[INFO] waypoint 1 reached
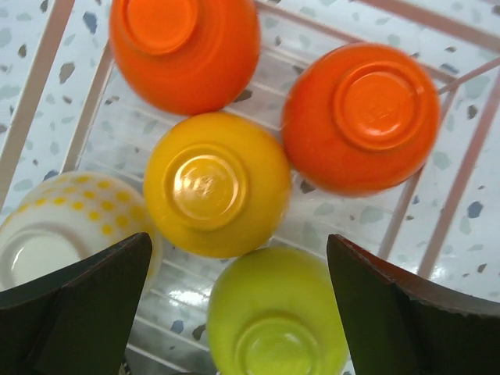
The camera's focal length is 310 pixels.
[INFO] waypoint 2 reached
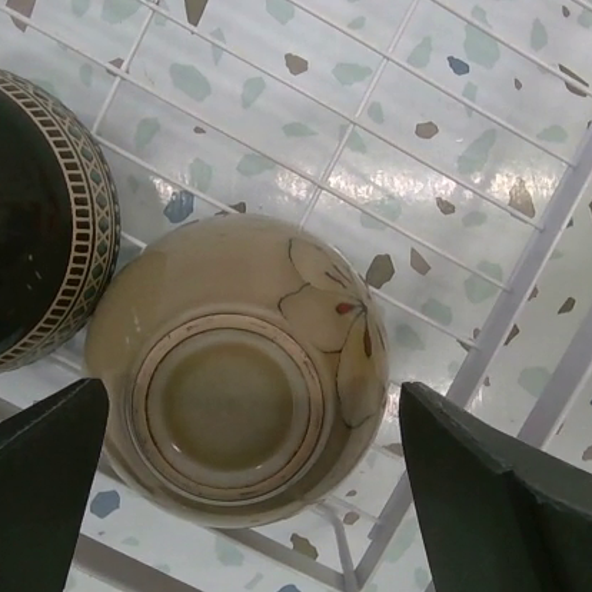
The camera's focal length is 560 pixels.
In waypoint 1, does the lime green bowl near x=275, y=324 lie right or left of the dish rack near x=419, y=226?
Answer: Left.
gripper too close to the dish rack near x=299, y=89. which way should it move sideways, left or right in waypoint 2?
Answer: Left.
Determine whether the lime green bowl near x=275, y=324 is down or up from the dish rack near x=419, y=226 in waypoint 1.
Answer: Down.
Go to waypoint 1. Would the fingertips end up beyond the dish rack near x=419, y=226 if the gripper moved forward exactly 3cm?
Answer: No.
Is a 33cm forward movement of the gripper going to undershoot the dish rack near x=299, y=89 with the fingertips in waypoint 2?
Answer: No.
